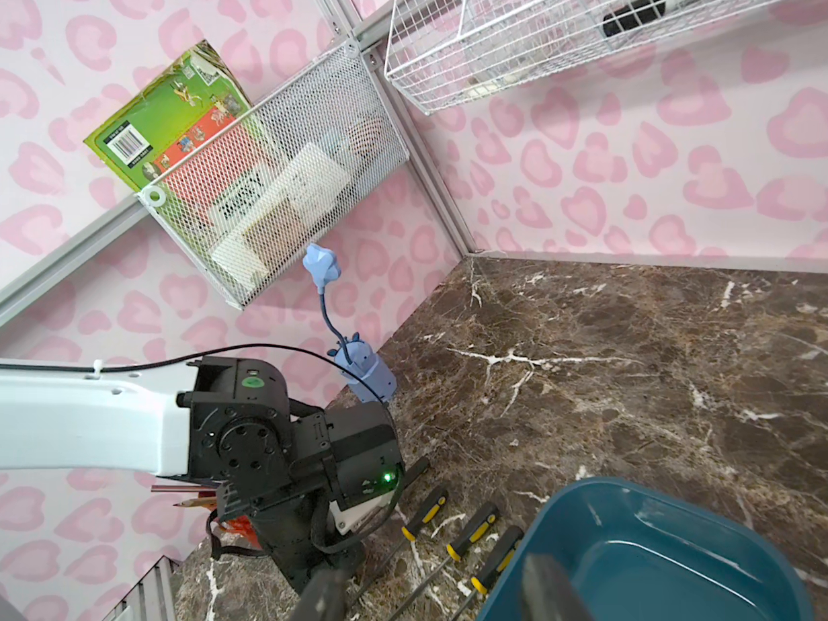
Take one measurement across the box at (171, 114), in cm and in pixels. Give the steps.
Physical size ~ 18.8 cm
Edges: (107, 165), (229, 70)
Size in pixels = sqrt((229 - 107)**2 + (165 - 70)**2) = 155 px
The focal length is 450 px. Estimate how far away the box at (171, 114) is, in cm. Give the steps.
Distance = focal length * physical size / size in pixels = 450 * 18.8 / 155 = 54.6 cm
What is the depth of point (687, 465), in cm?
38.5
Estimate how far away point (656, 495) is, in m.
0.316
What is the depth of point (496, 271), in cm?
78.2
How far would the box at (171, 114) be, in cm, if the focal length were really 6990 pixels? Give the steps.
Distance = focal length * physical size / size in pixels = 6990 * 18.8 / 155 = 847.8 cm
